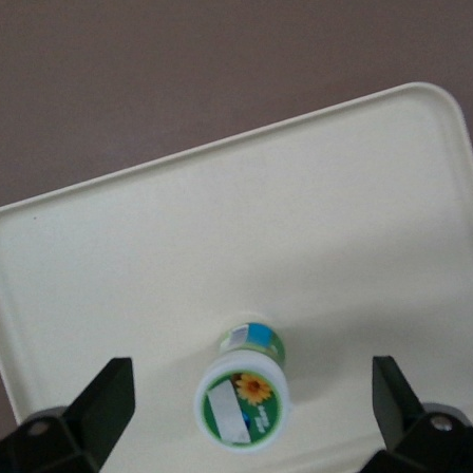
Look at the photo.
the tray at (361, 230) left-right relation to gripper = Right.
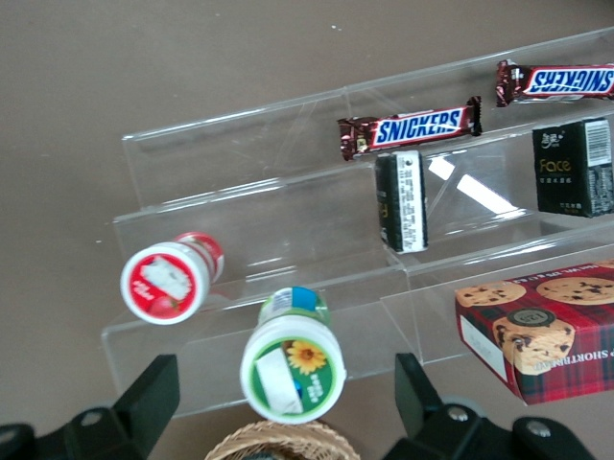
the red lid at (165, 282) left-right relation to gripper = Left.
